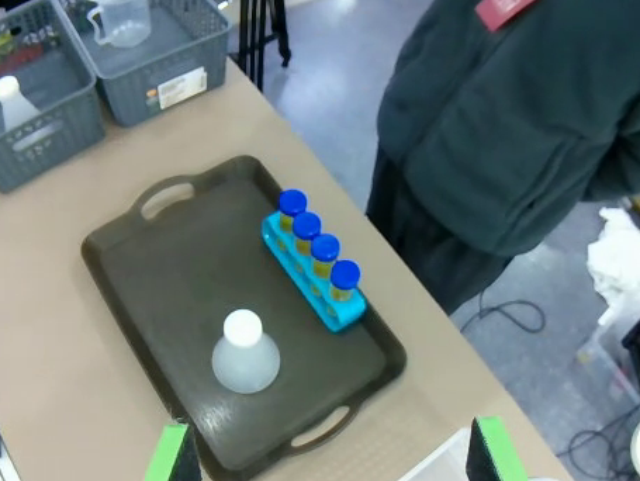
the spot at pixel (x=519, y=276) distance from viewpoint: 70.1 inches
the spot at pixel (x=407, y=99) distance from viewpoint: 28.5 inches
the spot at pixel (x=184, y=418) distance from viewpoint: 22.6 inches
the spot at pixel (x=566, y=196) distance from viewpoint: 24.9 inches
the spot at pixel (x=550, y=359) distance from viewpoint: 64.6 inches
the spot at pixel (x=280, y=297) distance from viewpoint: 26.4 inches
